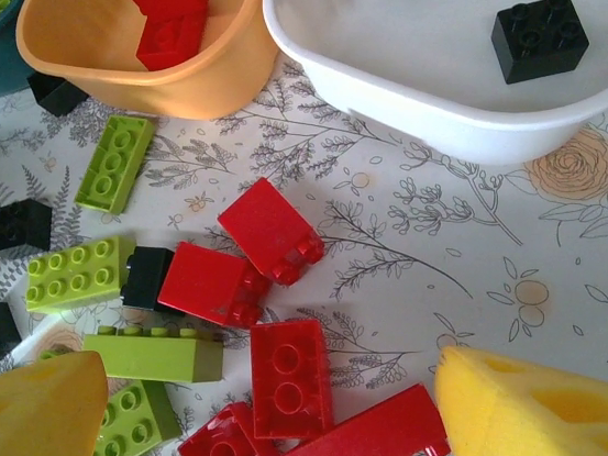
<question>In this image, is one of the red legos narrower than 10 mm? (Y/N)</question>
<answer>N.</answer>
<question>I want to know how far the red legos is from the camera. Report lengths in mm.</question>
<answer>Somewhere near 188 mm.</answer>
